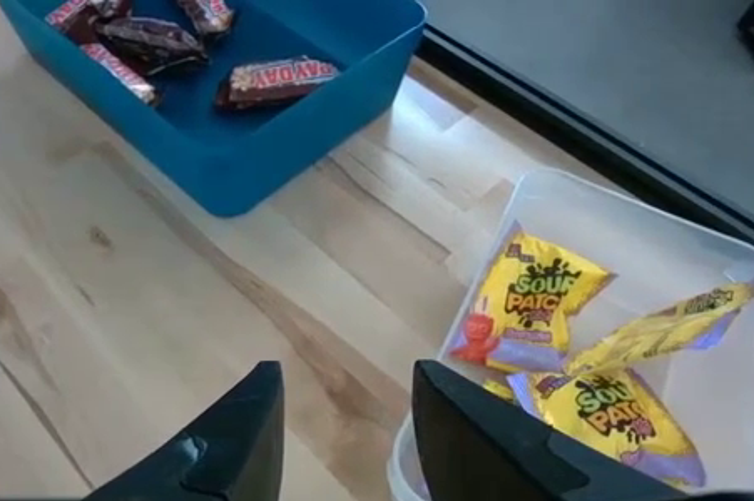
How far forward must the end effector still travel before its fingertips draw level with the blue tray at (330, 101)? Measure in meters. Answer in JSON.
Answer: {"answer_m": 0.239}
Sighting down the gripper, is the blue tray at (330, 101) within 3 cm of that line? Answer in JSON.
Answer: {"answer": false}
